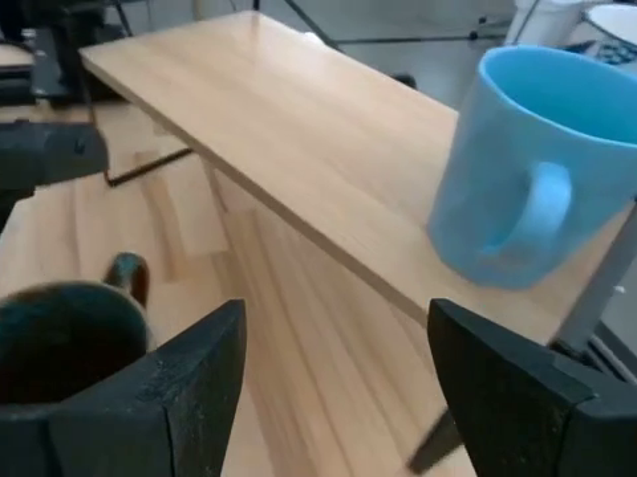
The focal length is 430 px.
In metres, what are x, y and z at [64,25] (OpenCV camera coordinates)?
(-0.305, -0.256, 0.501)

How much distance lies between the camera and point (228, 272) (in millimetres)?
397

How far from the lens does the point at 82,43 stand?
52.1 centimetres

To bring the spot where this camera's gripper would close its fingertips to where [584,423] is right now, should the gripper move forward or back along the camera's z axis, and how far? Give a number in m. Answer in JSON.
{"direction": "back", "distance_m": 0.052}

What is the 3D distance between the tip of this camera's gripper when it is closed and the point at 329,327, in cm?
27.0

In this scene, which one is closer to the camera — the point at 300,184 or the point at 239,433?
the point at 300,184

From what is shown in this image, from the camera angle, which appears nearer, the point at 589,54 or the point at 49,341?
the point at 589,54

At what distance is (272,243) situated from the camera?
1.412 ft

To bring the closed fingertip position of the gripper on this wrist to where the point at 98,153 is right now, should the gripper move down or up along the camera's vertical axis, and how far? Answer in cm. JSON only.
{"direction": "up", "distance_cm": 5.3}

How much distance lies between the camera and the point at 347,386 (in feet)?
1.107

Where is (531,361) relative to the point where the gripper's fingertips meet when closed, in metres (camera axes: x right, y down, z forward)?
(0.029, 0.001, -0.037)

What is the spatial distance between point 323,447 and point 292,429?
2.5 cm

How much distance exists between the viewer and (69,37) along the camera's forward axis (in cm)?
50.9

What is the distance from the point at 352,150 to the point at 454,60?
294.5cm

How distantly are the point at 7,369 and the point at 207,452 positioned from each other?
0.730 feet

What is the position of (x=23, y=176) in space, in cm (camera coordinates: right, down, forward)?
(-10.1, -2.1, 14.2)

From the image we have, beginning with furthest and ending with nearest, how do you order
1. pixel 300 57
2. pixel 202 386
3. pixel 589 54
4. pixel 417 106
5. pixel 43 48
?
pixel 43 48, pixel 300 57, pixel 417 106, pixel 589 54, pixel 202 386

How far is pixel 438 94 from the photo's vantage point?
8.241 ft

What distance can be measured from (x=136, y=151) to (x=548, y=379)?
514 millimetres

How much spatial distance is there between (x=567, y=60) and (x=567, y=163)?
0.271 ft

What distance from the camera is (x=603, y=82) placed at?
21.4cm

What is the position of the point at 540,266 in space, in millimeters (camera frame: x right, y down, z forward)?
(109, 14, 214)

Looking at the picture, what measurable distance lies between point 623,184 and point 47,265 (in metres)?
0.415

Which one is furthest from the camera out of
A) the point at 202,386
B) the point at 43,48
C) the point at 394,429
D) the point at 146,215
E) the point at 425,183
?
the point at 43,48

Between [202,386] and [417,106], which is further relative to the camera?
[417,106]

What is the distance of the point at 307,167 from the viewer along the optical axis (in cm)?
28.5

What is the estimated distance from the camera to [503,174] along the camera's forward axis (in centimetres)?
18.4
